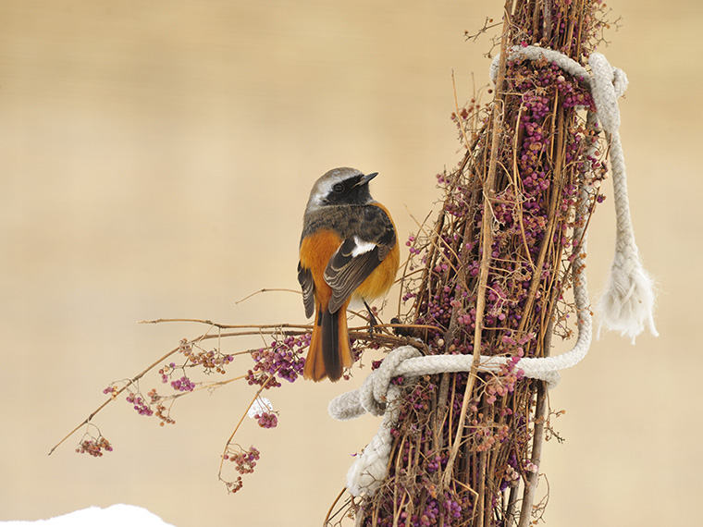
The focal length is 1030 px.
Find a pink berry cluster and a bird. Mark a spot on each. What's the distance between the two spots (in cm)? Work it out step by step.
Pink berry cluster: pixel (278, 361), depth ≈ 56.6 cm
Bird: pixel (342, 263), depth ≈ 63.3 cm
Offset across the image ≈ 6.5 cm
Depth offset = 63.3 − 56.6 = 6.7 cm
Distance = √(offset across the image² + depth offset²) = √(6.5² + 6.7²) = 9.3 cm
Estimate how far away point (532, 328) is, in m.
0.552
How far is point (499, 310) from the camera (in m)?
0.529
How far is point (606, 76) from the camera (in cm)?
55.3
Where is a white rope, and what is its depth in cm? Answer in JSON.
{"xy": [532, 368], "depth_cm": 53.2}
